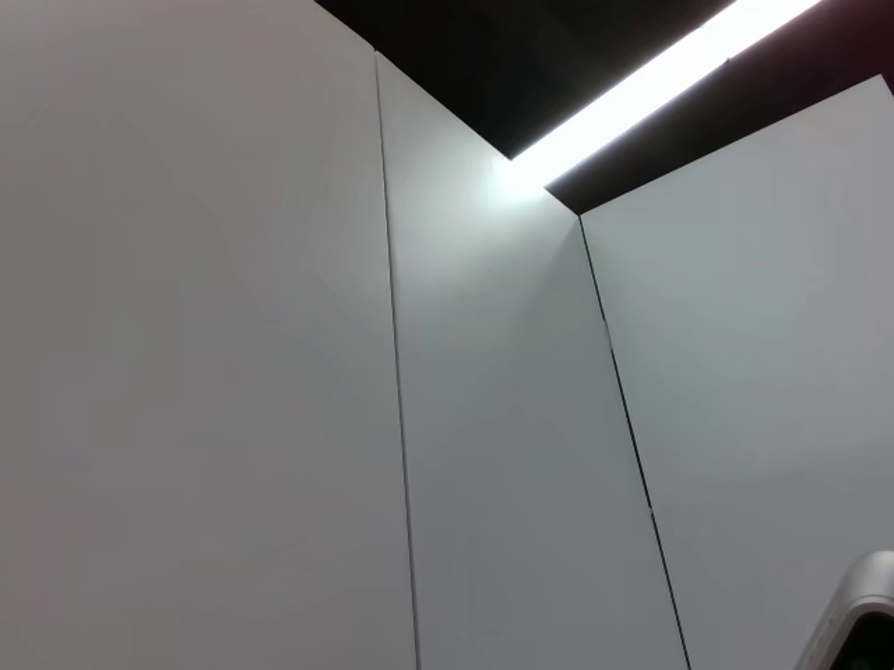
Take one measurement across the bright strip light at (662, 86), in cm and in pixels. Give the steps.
Physical size ≈ 12.6 cm
Edge pixels: (647, 63), (671, 99)
Size in pixels = √((671 − 647)² + (99 − 63)²) = 43 px
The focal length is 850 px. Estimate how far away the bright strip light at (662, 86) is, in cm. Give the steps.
Distance from the camera = focal length × physical size / size in pixels = 850 × 12.6 / 43 = 249.1 cm
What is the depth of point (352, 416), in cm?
61.8
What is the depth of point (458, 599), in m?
0.620
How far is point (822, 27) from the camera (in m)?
2.639
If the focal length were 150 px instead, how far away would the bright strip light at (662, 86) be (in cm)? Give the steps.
Distance from the camera = focal length × physical size / size in pixels = 150 × 12.6 / 43 = 44.0 cm
